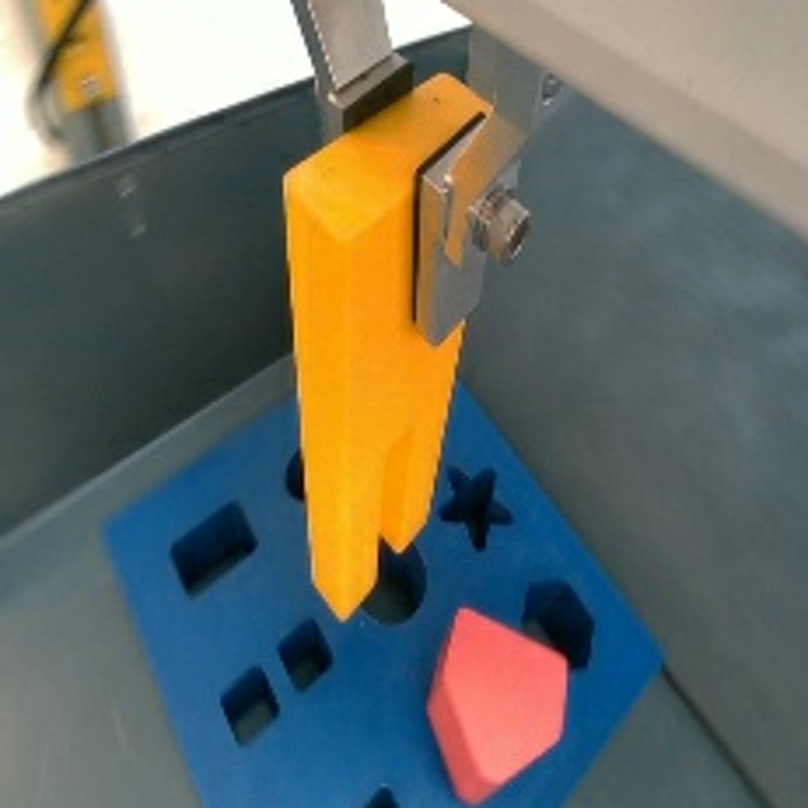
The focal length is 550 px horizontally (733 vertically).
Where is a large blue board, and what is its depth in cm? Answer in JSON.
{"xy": [285, 711], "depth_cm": 26.9}
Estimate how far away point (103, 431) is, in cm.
36.2
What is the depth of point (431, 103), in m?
0.14
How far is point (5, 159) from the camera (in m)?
0.34
